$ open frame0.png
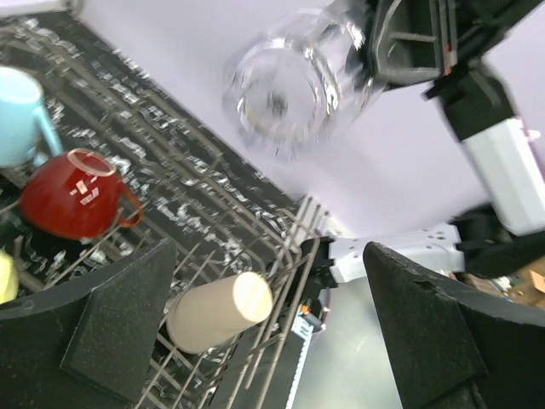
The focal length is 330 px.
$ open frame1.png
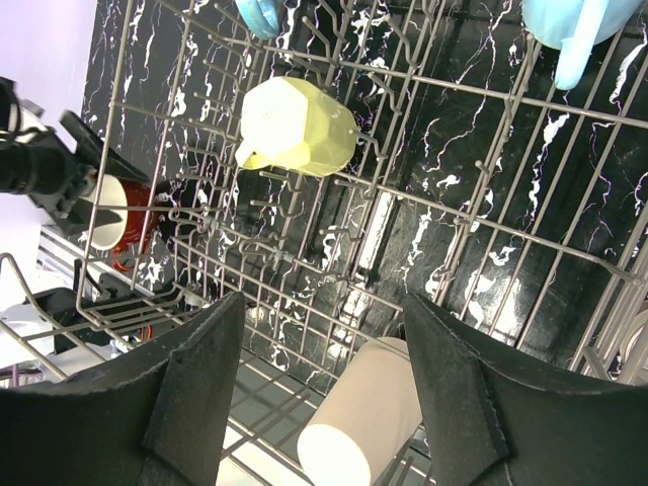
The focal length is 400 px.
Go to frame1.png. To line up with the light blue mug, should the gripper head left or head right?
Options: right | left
right
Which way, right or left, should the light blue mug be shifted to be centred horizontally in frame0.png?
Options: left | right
right
